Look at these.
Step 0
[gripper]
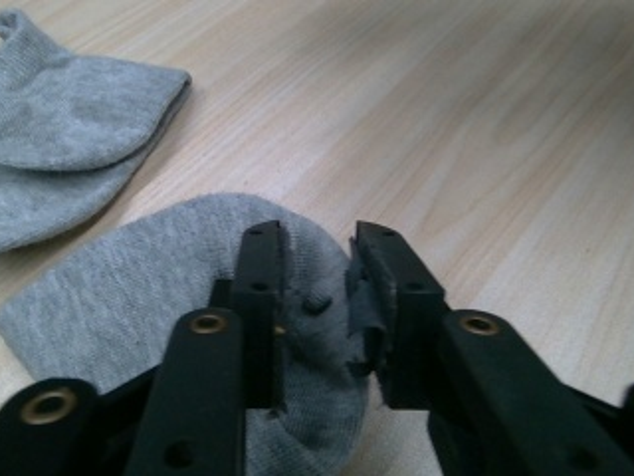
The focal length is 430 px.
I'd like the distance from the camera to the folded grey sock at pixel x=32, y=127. That's 13.6 centimeters.
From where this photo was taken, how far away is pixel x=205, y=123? Roughly 15.6 centimeters.
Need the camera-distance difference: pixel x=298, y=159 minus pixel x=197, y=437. It's 10.3 centimeters deeper.
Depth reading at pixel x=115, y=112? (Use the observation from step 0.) 14.0 centimeters, roughly.
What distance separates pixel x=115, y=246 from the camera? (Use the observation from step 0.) It's about 10.9 centimeters away.
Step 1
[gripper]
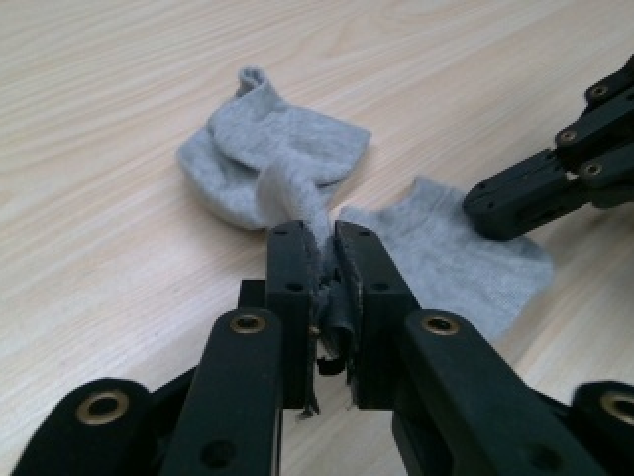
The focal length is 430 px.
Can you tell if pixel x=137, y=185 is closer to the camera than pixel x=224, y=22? Yes
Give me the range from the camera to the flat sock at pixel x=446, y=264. Roughly 18.9 centimeters from the viewpoint.
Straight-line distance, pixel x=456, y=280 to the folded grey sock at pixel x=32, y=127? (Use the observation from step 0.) Around 14.5 centimeters, point to point.
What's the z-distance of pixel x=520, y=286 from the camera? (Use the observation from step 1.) Estimated at 18.4 centimeters.
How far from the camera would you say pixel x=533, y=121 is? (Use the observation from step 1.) 26.7 centimeters, roughly.
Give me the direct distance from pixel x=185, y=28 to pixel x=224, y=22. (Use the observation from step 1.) 2.8 centimeters or so.
